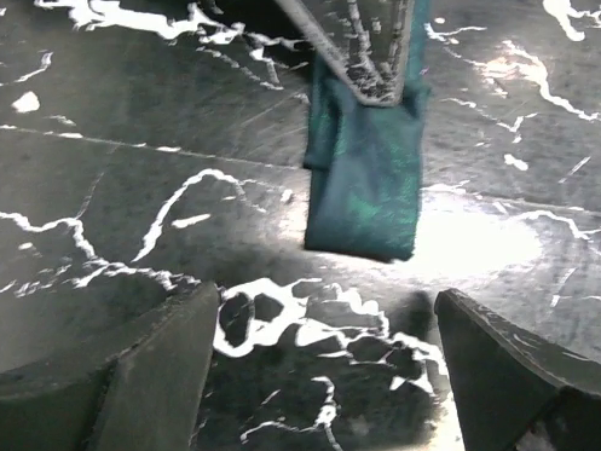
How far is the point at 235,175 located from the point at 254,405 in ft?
0.248

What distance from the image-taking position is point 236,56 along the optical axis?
16.3 cm

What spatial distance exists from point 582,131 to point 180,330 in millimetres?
153

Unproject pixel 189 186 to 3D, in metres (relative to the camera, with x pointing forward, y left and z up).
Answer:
(0.158, 0.036, 0.013)

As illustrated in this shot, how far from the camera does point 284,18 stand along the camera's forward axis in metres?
0.165

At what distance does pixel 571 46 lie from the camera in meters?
0.168

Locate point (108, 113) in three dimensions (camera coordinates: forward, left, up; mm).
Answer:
(160, 63, 37)

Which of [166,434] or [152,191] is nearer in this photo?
[166,434]

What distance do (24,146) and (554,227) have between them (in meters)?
0.181

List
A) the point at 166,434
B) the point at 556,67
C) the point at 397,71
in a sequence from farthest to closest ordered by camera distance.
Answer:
1. the point at 556,67
2. the point at 397,71
3. the point at 166,434

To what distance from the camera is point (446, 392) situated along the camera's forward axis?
0.155m

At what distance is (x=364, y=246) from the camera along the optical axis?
153mm

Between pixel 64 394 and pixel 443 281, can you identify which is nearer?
pixel 64 394

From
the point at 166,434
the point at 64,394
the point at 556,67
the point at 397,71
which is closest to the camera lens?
the point at 64,394

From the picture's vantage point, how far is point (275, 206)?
0.521 feet

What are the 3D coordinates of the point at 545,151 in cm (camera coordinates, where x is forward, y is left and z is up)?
(16.4, -8.8, 2.7)

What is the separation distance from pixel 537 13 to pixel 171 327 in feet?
0.544

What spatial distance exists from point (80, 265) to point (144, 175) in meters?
0.035

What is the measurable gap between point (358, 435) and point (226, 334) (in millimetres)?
55

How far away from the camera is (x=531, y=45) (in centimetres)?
16.8

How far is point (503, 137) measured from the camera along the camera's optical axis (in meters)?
0.164

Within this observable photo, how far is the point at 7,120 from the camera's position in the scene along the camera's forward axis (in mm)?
158

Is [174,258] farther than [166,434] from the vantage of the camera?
Yes
